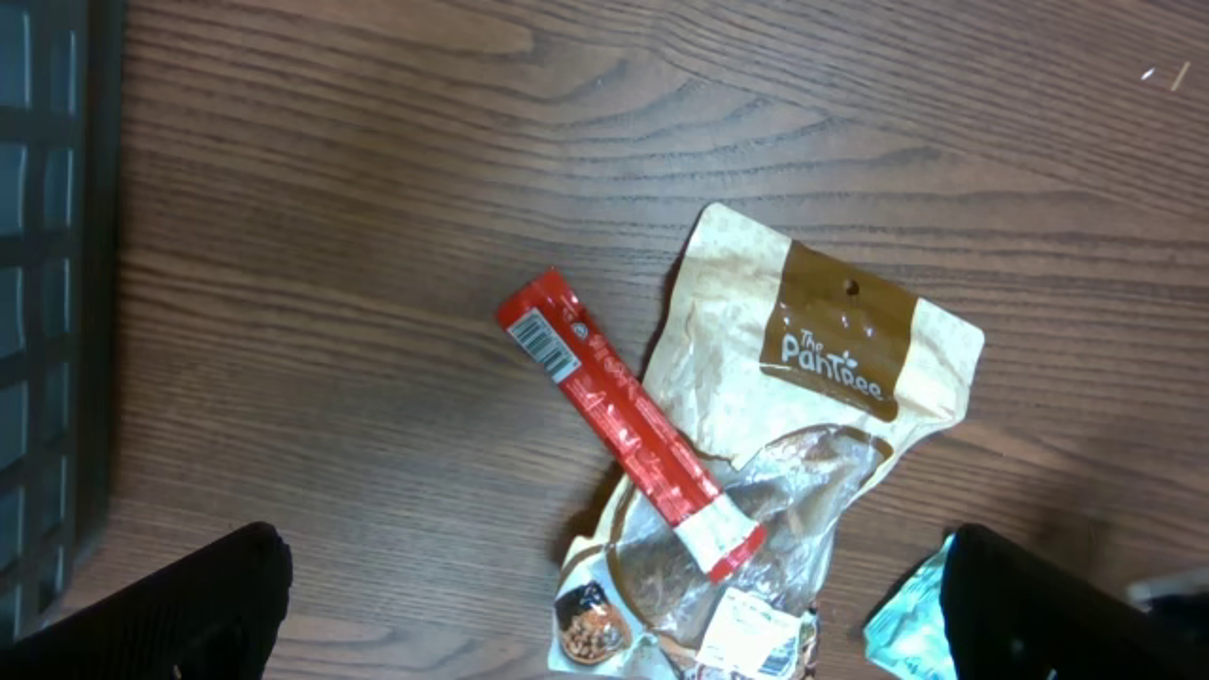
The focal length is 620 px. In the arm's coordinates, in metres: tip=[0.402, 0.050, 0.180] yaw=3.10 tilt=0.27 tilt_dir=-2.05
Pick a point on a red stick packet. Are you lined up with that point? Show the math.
Red stick packet: pixel (543, 318)
Where the gripper would land: (558, 333)
Offset right in the image ≈ -0.007 m
Offset up in the image ≈ 0.006 m
Image right, in the arm's axes = (cos(yaw), sin(yaw)) = (cos(3.10), sin(3.10)) = (-0.999, 0.042)
Image up, in the arm's axes = (-sin(yaw), cos(yaw)) = (-0.042, -0.999)
Move = offset right × image right + offset up × image up = -0.007 × (-0.999, 0.042) + 0.006 × (-0.042, -0.999) = (0.007, -0.006) m
Target = tip + move = (0.402, 0.050) + (0.007, -0.006) = (0.409, 0.044) m
Length of the move = √(0.007² + (-0.006)²) = 0.009 m
Lined up (within 0.02 m)? 0.009 < 0.02, so yes
